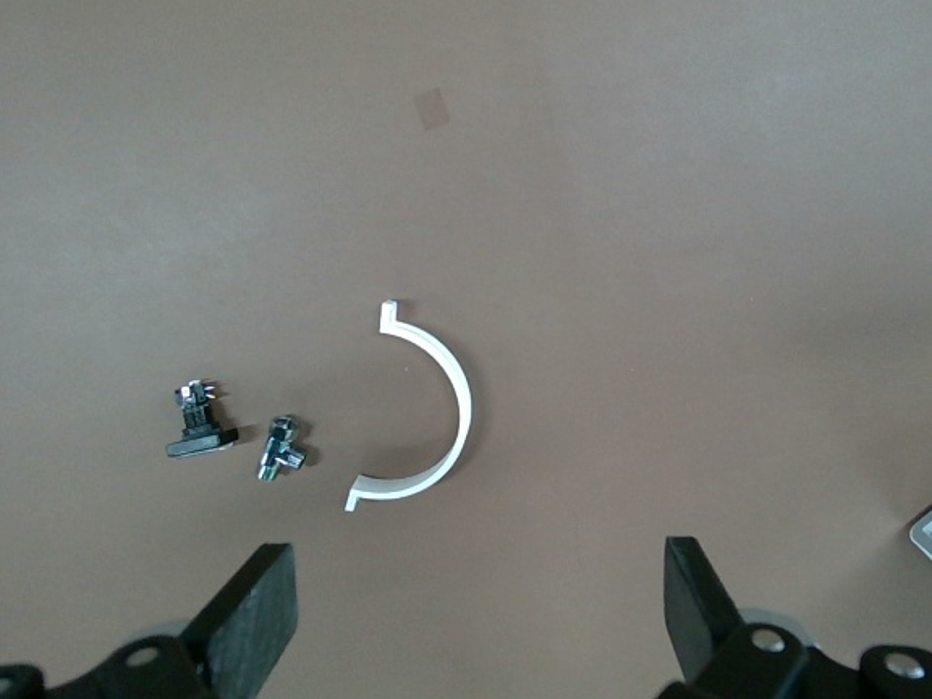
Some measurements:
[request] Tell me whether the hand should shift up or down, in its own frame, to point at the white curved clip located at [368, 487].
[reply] down
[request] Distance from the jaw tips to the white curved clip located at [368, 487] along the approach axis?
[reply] 39.9cm
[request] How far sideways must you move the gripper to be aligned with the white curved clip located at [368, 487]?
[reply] left 13.2cm
